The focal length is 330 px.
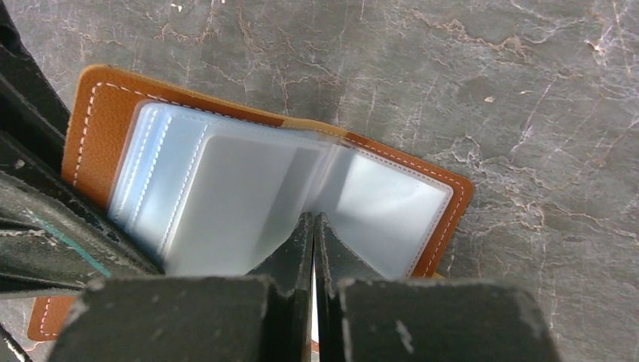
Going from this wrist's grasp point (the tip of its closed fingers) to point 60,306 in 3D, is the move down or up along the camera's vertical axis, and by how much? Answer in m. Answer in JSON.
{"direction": "down", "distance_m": 0.025}

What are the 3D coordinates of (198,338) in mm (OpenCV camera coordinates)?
(-11, 15, 30)

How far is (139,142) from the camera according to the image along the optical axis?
0.292 ft

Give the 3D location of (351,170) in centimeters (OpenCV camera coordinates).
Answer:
(1.4, -0.5, 14.0)

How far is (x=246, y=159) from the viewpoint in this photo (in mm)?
104

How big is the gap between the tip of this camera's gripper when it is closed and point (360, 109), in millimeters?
55

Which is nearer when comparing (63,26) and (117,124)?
(117,124)

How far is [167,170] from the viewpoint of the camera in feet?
0.304

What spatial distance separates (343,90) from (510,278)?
108mm

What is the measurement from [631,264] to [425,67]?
0.105 meters

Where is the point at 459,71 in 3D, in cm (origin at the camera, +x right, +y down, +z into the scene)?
(5.9, -4.6, 13.5)

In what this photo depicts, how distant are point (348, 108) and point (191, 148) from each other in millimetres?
83

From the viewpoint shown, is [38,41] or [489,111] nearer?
[489,111]

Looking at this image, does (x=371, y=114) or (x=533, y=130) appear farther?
(x=371, y=114)

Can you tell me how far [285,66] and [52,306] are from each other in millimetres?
136

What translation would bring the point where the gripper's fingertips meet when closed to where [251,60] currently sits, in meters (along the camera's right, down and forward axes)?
(-0.034, -0.081, 0.023)

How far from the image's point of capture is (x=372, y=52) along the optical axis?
0.488 feet

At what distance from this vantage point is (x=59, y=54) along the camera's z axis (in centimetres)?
23.4

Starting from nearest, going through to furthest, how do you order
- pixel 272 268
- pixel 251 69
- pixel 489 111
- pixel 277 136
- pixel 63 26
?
pixel 272 268 → pixel 277 136 → pixel 489 111 → pixel 251 69 → pixel 63 26

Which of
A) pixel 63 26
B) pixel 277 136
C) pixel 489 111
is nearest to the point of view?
pixel 277 136

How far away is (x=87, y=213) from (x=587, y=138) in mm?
168

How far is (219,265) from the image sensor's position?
112 millimetres

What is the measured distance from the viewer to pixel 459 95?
0.444 ft

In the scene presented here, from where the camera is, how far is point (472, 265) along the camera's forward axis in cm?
13.5

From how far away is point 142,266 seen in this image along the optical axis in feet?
0.319

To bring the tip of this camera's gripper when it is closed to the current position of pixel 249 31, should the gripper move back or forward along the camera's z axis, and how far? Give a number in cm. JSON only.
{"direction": "forward", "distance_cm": 2.4}
